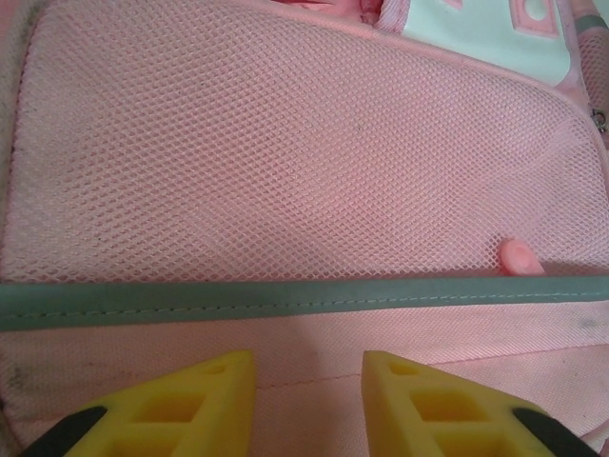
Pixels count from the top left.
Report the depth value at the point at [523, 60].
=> I'd say 6.8 inches.
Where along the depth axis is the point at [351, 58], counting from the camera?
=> It's about 4.8 inches away.
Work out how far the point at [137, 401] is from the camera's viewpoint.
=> Roughly 2.7 inches.
